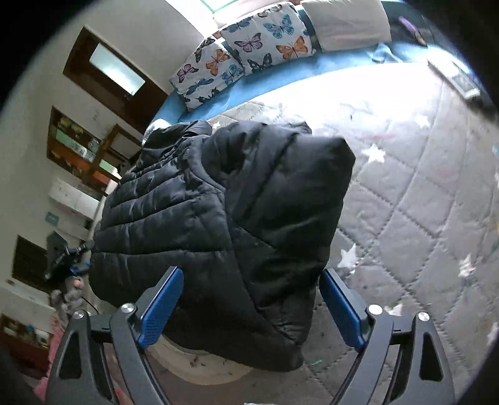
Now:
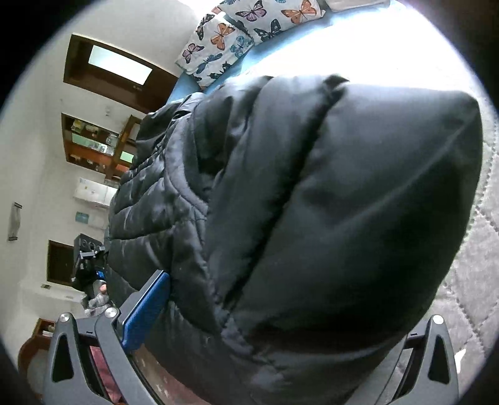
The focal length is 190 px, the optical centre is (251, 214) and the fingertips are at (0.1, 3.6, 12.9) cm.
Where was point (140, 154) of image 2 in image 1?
[146, 160]
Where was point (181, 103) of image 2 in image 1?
[188, 125]
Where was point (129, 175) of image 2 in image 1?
[132, 176]
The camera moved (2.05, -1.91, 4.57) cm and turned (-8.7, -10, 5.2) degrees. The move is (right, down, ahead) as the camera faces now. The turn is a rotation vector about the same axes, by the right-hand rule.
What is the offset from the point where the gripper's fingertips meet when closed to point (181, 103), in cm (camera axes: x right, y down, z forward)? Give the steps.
Same point in image 1: (188, 125)
Lens distortion: too large to triangulate
Depth by eye ≈ 19.9 cm
Right of the camera ≈ -8.9 cm
Down from the camera ≈ -14.2 cm
Offset = (right, down, depth) - fingertips = (-8.9, -14.2, 19.9) - (0.1, 3.6, 12.9) = (-9.0, -17.8, 7.0) cm
Between the fingers? no
